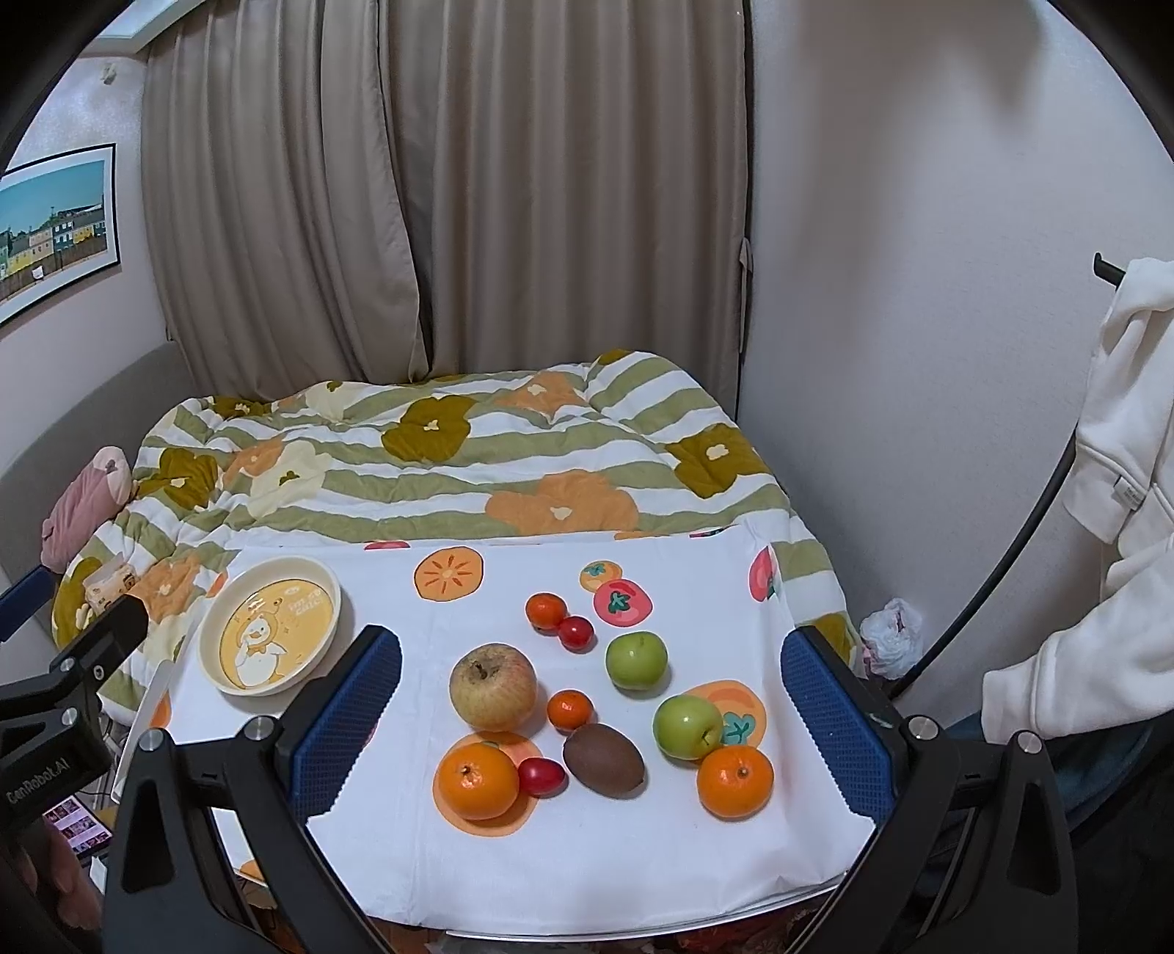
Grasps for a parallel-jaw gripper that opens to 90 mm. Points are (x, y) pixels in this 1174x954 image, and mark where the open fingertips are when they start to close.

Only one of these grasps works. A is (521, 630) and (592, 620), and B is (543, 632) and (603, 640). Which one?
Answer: A

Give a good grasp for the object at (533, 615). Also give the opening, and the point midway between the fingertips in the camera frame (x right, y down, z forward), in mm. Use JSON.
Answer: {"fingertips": [[520, 617], [598, 643]], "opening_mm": 82, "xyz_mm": [-28, 123, 419]}

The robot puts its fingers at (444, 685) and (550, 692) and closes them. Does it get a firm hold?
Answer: Yes

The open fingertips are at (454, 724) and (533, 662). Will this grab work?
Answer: Yes

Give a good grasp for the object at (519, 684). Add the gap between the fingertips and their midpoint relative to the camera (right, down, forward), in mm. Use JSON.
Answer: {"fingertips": [[442, 707], [545, 674]], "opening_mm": 90, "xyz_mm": [-76, 154, 339]}

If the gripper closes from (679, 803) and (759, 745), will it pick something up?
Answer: Yes

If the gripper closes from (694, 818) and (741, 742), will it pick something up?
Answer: Yes

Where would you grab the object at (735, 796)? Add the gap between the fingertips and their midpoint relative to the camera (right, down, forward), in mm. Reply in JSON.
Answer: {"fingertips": [[663, 782], [755, 731]], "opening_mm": 88, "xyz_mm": [96, 197, 300]}

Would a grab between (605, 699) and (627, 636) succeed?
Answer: Yes

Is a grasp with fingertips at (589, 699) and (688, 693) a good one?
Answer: No

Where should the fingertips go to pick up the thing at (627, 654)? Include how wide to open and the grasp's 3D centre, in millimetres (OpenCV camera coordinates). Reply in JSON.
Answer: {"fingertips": [[594, 661], [673, 682]], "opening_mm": 71, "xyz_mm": [39, 147, 368]}

